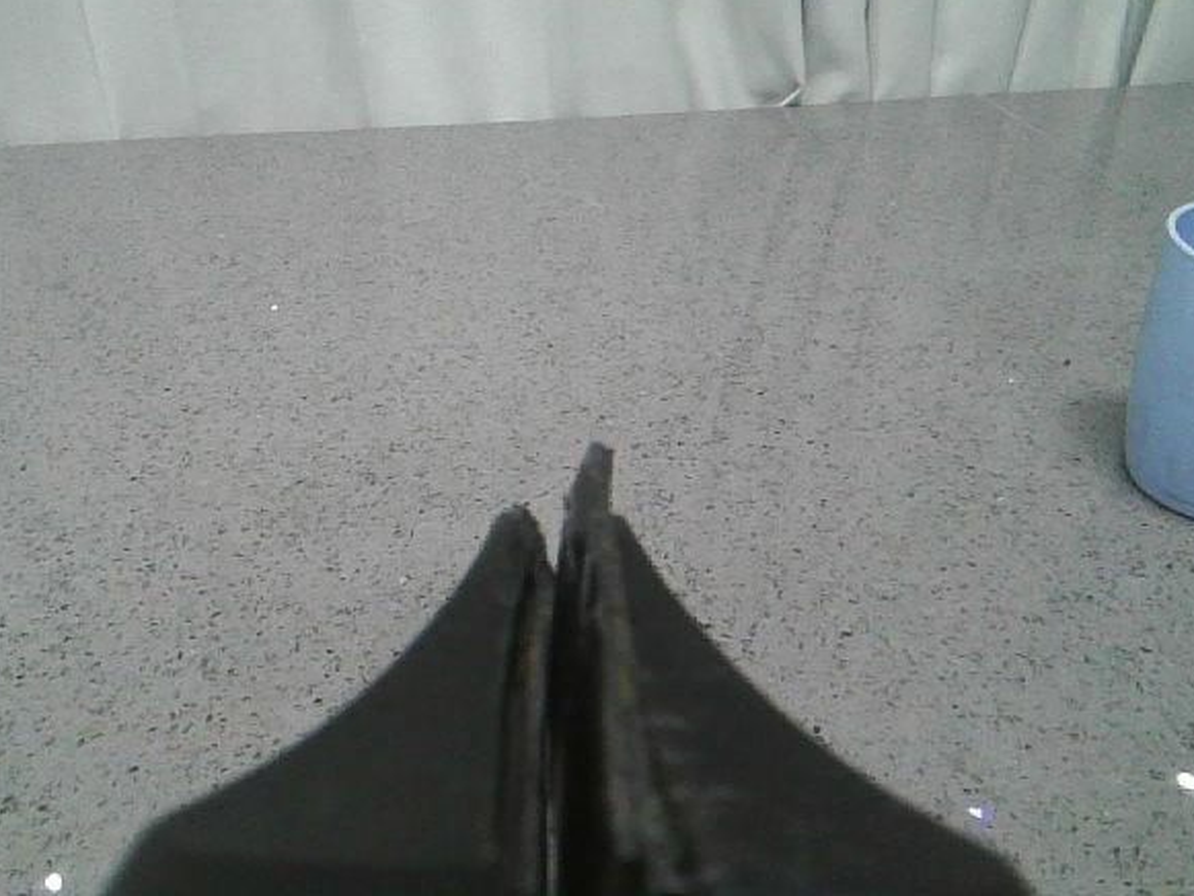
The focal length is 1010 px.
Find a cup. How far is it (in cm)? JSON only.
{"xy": [1178, 381], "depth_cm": 36.6}
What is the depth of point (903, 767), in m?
0.297
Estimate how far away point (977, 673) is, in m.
0.326
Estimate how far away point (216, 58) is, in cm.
72.9
